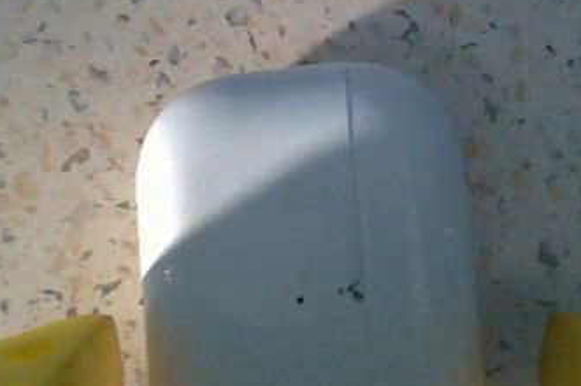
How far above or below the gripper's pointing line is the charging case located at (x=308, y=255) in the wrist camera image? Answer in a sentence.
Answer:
In the wrist camera image, the vertical offset of the charging case from the gripper's pointing line is 1.7 cm up.
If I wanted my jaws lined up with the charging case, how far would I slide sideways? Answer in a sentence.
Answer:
In the left-right direction, the charging case is displaced from the claw by 0.3 cm left.
